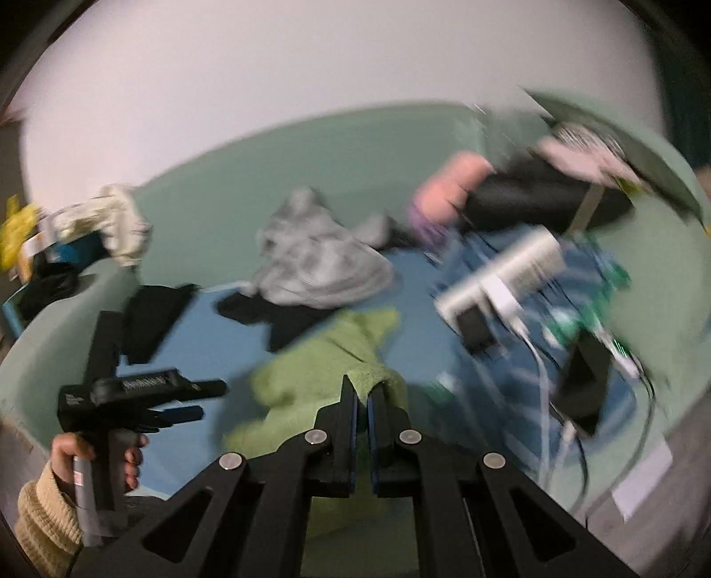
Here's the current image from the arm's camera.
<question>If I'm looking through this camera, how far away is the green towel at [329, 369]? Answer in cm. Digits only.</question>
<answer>41.2</answer>
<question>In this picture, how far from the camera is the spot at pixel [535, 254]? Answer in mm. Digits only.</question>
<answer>309</answer>
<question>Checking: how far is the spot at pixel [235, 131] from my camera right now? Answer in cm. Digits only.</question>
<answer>63.3</answer>
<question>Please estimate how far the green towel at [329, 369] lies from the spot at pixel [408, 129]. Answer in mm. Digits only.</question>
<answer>591</answer>
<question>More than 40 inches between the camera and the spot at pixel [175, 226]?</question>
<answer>nope</answer>
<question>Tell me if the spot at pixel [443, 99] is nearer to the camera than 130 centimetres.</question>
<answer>yep</answer>
